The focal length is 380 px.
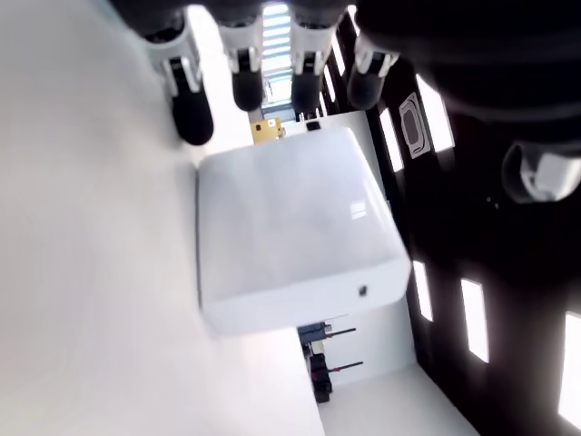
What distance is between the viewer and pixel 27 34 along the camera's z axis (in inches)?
1.53

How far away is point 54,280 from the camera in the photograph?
4.4 cm

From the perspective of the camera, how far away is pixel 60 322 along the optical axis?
0.04 m
